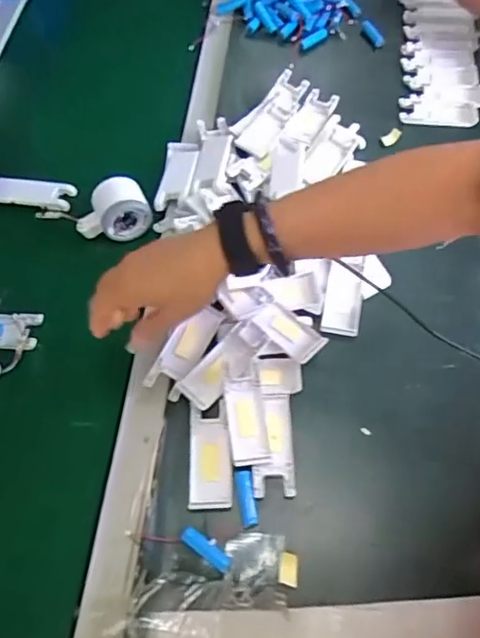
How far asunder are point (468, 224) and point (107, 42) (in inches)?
39.03

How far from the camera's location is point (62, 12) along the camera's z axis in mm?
1074

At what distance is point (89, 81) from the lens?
1.19 meters

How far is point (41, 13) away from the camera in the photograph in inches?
42.34

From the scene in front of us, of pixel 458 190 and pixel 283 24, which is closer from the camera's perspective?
pixel 458 190

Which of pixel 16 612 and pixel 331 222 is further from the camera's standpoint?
pixel 16 612

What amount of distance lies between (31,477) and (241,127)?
1.611 ft

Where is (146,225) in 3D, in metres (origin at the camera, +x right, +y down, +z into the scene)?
(-0.111, -0.113, 0.652)

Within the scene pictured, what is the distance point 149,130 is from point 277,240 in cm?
99.7

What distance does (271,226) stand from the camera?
414 mm

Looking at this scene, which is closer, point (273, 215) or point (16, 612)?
point (273, 215)

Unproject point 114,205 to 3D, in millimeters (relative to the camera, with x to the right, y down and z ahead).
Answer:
(-142, -129, 620)

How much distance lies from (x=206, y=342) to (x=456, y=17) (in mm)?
670

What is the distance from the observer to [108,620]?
1.527ft

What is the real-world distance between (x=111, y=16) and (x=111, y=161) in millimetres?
344

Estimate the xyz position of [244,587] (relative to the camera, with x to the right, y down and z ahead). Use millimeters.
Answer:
(5, 235, 474)

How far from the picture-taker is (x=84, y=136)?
1.29 m

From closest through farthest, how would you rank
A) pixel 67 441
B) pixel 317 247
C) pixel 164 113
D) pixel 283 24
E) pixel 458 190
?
1. pixel 458 190
2. pixel 317 247
3. pixel 67 441
4. pixel 283 24
5. pixel 164 113

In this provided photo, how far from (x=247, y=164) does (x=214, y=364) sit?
0.27 metres

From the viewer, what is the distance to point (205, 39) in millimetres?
807

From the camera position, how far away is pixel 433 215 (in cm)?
39.1

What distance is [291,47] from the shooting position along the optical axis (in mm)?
817

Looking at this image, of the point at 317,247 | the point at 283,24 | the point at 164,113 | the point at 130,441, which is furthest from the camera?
the point at 164,113
